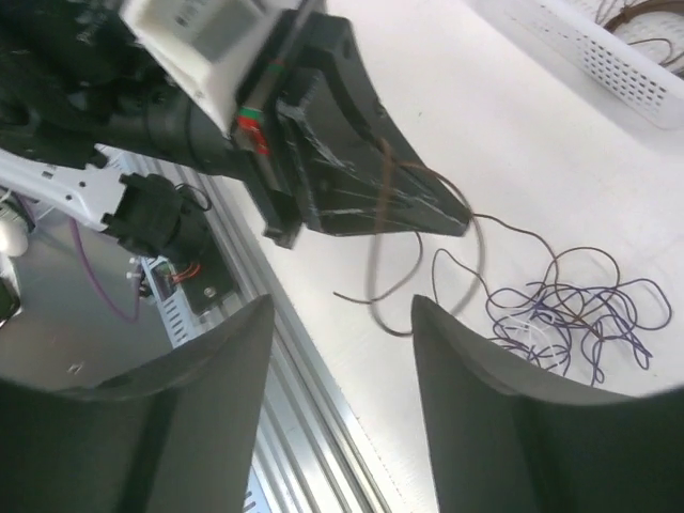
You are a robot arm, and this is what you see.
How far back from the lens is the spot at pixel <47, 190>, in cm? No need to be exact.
40
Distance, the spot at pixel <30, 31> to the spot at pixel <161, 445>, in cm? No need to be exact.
17
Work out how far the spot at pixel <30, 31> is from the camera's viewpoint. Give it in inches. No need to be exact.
6
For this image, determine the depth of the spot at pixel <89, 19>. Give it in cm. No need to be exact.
16
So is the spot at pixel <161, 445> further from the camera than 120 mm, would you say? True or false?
False.
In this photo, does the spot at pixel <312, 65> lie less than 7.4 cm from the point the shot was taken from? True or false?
False.
